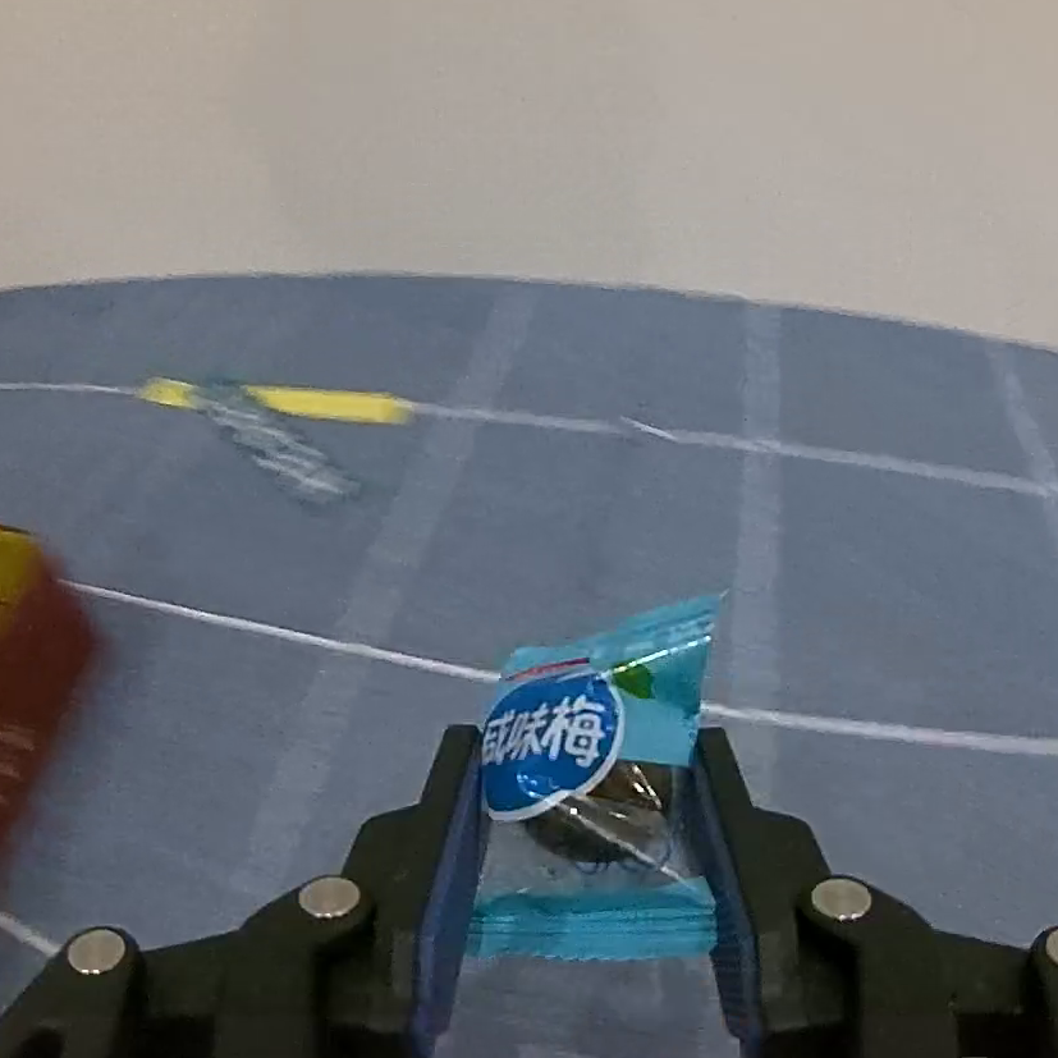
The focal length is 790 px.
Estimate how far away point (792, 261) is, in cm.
36.9
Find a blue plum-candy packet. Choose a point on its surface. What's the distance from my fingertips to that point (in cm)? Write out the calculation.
Where the fingertips would meet: at (586, 757), depth: about 12.9 cm
Blue plum-candy packet: at (592, 719), depth: about 10.4 cm
Ahead = object depth - fingertip depth = 10.4 - 12.9 = -2.5 cm
Right of the fingertips: about 0.1 cm
Down from the fingertips: about -1.3 cm
Total distance = sqrt(ahead^2 + right^2 + down^2) = sqrt((-2.5)^2 + 0.1^2 + (-1.3)^2) = 2.8 cm
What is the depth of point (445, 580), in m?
0.257
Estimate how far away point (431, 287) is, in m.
0.408
